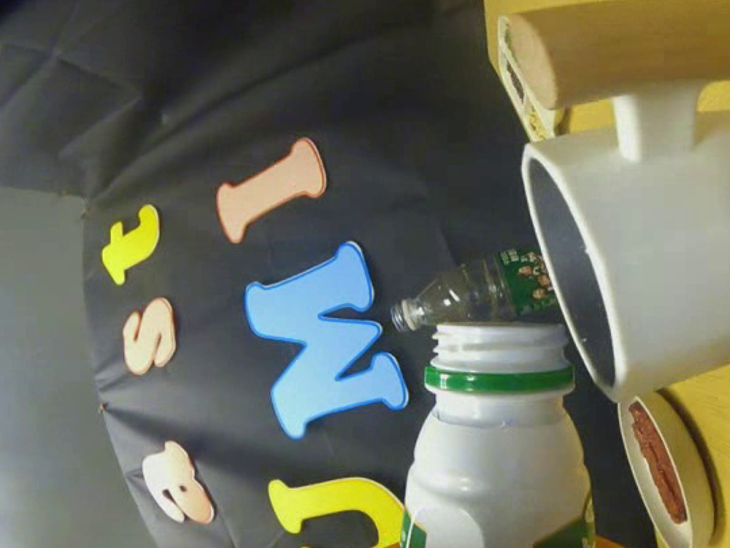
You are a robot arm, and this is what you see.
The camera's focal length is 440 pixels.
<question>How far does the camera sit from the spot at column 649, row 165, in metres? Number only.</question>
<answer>0.079</answer>
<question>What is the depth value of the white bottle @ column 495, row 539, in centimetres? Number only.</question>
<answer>7.8</answer>
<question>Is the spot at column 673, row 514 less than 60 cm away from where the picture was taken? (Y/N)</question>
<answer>Y</answer>
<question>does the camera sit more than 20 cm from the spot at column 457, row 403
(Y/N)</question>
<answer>N</answer>
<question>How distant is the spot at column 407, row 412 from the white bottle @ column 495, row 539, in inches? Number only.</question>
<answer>27.1</answer>
